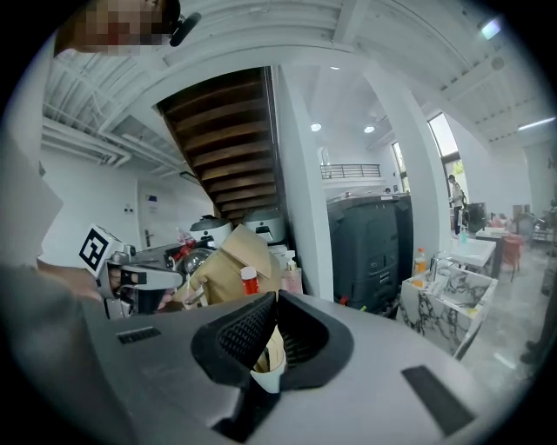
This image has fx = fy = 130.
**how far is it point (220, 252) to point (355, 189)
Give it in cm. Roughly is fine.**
~609 cm

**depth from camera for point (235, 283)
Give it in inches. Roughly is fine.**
~22 in

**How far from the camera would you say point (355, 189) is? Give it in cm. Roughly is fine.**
~516 cm

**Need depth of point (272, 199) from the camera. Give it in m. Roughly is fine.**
~2.41 m

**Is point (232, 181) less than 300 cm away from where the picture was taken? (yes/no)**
Yes

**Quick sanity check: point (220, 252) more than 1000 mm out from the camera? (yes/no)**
No

